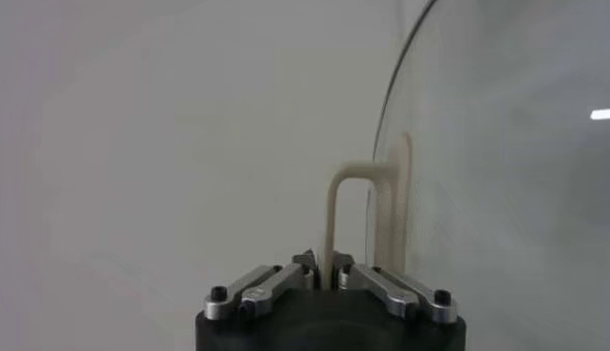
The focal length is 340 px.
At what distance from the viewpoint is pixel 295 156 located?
54.5 centimetres

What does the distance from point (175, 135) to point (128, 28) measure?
0.18m

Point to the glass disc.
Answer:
[514,167]

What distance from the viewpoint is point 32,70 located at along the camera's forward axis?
21.29 inches

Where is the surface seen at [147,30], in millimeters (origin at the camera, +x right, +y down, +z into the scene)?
(-250, -229, 535)

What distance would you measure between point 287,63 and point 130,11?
0.26 meters

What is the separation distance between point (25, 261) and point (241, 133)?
0.42 metres

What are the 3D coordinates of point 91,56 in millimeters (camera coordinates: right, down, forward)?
(-342, -190, 540)

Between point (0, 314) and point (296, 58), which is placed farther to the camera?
point (0, 314)

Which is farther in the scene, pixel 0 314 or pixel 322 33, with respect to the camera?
pixel 0 314

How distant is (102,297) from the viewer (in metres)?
0.57

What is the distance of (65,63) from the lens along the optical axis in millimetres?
541

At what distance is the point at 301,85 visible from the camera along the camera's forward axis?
0.54m

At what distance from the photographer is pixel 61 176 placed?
55.6 centimetres

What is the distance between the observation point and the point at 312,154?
544 mm

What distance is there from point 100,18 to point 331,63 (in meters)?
0.37

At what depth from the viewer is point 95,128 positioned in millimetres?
549
